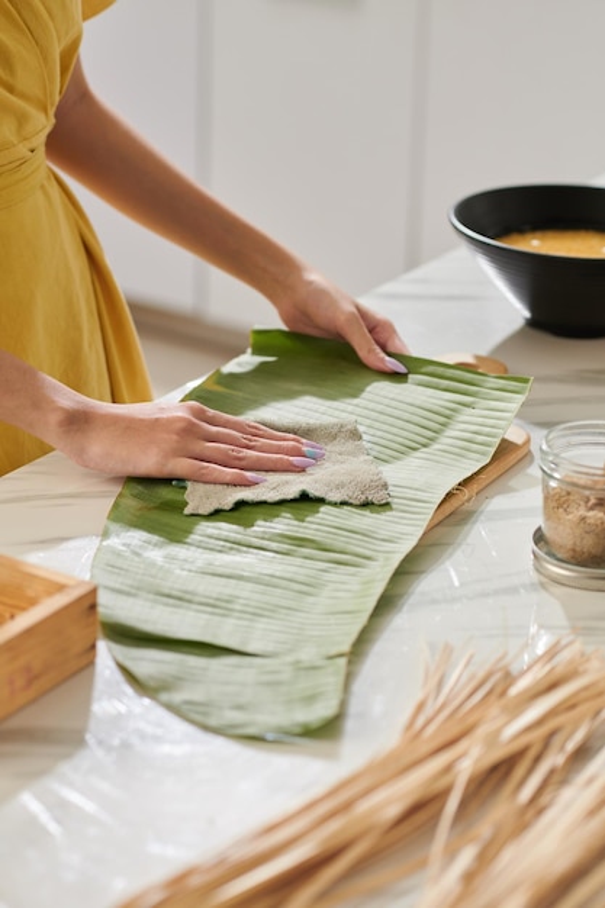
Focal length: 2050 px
Query: Where along the depth axis is pixel 402,453, counting from the camera, in m? Digits only.
Result: 1.6
Query: how far is it the banana leaf at 285,560 to pixel 402,453
[m] Digits only.
Result: 0.2
Query: Which is nearer to the camera, would you say: the banana leaf at 285,560 or pixel 129,203?
Result: banana leaf at 285,560
Query: What is the Euclidean distance between pixel 129,203 and pixel 295,540, in m? Digits only.
Result: 0.5
Query: What is the distance between the camera and pixel 248,514, in m? Digits only.
Result: 1.5
Query: i need the depth for pixel 295,540
[m] Digits only.
Result: 1.5
